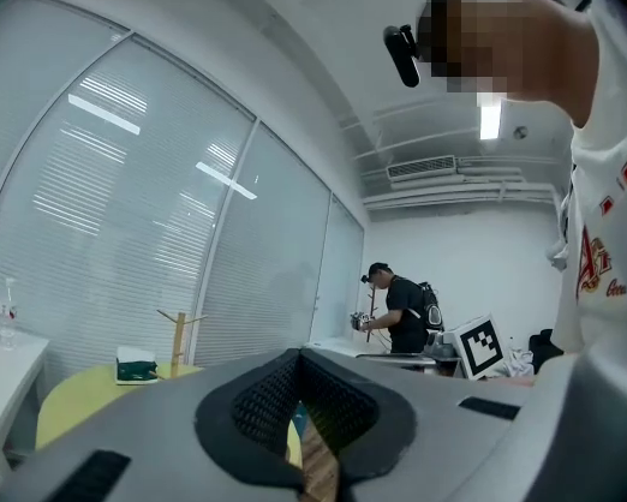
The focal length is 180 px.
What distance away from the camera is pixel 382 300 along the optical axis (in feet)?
8.02

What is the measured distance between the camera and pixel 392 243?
2698mm

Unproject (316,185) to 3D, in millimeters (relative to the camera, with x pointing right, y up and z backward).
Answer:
(35, 655, -1767)

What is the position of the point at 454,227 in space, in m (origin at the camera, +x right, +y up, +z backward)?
(2.090, 0.365, -2.350)

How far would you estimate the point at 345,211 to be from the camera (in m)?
2.28

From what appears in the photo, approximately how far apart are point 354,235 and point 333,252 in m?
0.67

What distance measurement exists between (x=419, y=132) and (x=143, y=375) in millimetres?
3344

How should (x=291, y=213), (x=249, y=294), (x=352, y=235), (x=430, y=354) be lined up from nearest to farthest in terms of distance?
(x=430, y=354)
(x=249, y=294)
(x=291, y=213)
(x=352, y=235)

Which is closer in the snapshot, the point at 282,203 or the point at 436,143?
the point at 282,203

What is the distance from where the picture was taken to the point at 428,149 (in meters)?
2.28

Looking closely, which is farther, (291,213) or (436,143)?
(436,143)

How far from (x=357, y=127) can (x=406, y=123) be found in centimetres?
65.6

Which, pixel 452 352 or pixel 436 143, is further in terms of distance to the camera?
pixel 436 143

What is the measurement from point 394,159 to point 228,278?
2.85 m

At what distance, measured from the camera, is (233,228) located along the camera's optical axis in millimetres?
1021

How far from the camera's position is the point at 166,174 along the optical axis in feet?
2.29

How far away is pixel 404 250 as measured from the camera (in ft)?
8.48

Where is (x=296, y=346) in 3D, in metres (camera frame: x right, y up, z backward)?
(-0.141, -0.822, -1.431)

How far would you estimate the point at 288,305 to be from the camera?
1.38 meters

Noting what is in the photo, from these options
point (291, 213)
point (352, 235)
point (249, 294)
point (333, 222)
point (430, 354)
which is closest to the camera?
point (430, 354)

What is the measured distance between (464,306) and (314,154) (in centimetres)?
261.7

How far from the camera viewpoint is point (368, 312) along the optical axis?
246.2 cm

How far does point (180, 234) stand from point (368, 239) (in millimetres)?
2580
